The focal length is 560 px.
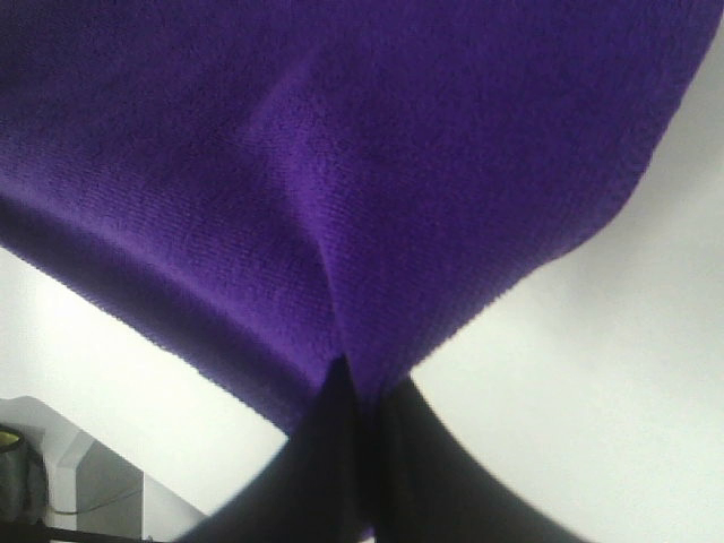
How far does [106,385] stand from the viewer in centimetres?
32.6

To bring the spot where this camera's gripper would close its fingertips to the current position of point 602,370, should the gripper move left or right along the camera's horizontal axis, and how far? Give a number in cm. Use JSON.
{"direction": "right", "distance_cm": 7.5}

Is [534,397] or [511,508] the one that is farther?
[534,397]

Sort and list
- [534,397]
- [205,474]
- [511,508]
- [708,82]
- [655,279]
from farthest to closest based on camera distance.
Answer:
[205,474], [534,397], [655,279], [708,82], [511,508]

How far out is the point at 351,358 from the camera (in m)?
0.114

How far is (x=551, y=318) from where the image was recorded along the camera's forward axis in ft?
0.595

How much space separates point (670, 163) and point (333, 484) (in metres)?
0.128

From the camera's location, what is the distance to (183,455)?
1.008 feet

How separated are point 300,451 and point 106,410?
0.968ft

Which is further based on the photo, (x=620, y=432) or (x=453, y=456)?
(x=620, y=432)

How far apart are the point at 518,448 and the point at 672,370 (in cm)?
6.0

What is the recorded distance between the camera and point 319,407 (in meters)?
0.094

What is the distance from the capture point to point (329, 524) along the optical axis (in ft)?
0.208

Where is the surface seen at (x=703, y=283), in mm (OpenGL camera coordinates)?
(94, -9, -157)

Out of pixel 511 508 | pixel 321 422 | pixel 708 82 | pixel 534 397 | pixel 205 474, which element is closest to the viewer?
pixel 511 508

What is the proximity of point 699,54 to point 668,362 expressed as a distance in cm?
8.6

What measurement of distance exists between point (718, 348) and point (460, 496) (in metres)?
0.125

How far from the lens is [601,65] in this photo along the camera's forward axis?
14.4 centimetres

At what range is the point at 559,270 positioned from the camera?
0.576 ft

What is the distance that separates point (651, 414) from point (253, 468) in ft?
0.611

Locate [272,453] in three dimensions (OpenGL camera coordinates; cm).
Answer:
(-4.3, -9.6, -27.1)

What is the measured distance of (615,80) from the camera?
143 millimetres

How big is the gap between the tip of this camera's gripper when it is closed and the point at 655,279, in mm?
96

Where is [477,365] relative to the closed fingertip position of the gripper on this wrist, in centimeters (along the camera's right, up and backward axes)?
(4.1, -0.9, -8.0)

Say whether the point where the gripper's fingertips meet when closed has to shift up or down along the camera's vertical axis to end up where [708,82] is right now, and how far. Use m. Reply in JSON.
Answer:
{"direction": "up", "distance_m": 0.074}

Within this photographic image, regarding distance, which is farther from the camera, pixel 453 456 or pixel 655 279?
pixel 655 279

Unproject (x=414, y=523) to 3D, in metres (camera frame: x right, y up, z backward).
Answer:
(0.006, -0.030, -0.064)
